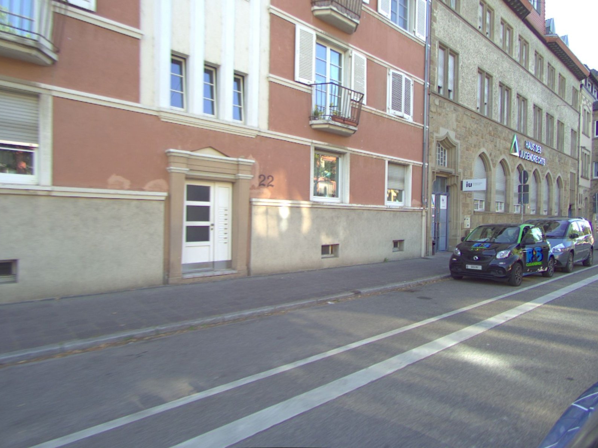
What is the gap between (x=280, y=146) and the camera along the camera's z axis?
977cm

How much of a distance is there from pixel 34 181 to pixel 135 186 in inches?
66.3

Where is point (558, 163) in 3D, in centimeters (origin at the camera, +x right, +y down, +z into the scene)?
(1815, -409, 2666)

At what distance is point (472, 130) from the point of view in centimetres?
1739

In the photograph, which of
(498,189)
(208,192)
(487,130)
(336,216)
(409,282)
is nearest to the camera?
(208,192)

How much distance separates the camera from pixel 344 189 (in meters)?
11.7

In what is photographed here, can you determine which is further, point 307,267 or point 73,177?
point 307,267

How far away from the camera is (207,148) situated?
8.43 metres

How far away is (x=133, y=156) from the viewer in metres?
7.26

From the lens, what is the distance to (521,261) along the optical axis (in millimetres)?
9386

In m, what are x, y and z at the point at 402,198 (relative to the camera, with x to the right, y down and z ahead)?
(3.92, -0.93, 14.22)

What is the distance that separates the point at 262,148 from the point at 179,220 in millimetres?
2852

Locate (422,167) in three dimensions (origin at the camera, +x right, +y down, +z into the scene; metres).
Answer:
(4.74, -2.10, 14.50)

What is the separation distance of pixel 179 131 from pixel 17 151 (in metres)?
2.93

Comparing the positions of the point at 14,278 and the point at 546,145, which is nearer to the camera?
the point at 14,278

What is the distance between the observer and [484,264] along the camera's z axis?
9590mm

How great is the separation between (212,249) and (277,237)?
5.88 feet

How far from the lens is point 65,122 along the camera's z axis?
21.2 feet

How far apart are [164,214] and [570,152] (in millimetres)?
31749

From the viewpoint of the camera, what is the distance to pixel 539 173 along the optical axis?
2466cm

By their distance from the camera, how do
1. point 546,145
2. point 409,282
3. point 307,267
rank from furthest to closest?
point 546,145 > point 307,267 > point 409,282

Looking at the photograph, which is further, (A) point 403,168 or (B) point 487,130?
(B) point 487,130

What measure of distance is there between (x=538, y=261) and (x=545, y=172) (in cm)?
1851
